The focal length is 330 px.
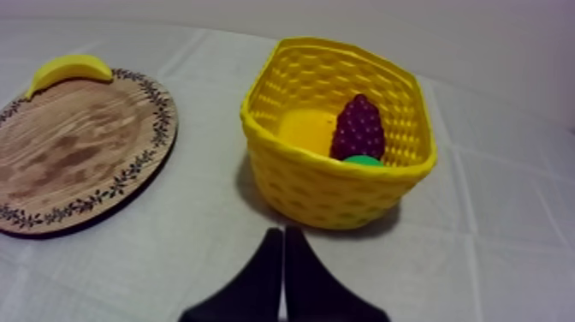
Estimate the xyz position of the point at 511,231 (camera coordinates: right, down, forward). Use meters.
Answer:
(0.282, 0.092, 0.365)

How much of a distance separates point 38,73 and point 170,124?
0.874 feet

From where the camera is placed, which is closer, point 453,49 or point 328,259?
point 328,259

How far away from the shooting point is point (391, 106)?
15.89 inches

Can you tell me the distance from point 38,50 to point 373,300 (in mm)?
723

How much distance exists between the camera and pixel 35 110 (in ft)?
1.23

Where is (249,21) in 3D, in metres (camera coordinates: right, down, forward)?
(-0.092, -0.271, 0.601)

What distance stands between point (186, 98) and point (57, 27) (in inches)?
18.41

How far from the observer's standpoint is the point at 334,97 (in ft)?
1.45

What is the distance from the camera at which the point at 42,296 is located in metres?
0.21

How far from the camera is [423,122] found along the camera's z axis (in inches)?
12.48

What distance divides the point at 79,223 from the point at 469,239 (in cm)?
42.3

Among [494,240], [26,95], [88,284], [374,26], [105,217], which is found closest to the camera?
[88,284]

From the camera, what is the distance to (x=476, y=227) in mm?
363

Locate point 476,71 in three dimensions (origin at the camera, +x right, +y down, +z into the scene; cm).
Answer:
(38.1, -19.2, 61.5)

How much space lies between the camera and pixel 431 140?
0.938 feet

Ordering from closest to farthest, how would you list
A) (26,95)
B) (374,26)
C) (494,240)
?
(494,240) → (26,95) → (374,26)

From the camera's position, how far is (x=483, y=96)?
2.078ft

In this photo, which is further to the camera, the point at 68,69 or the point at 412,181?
the point at 68,69

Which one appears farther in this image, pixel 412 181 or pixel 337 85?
pixel 337 85

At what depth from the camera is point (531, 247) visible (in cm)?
35.0

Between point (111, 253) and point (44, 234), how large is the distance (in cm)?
8.3

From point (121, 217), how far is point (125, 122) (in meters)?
0.15
